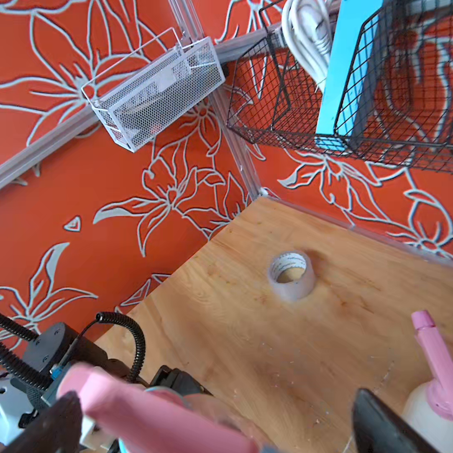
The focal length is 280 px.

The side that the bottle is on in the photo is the right.
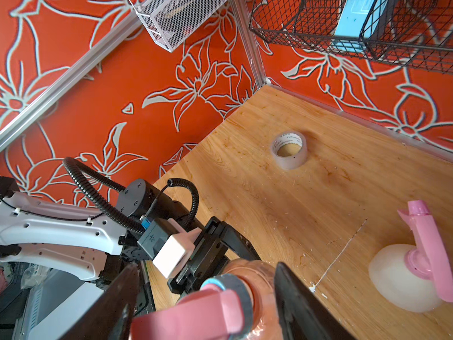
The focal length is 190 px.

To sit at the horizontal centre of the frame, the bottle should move left.
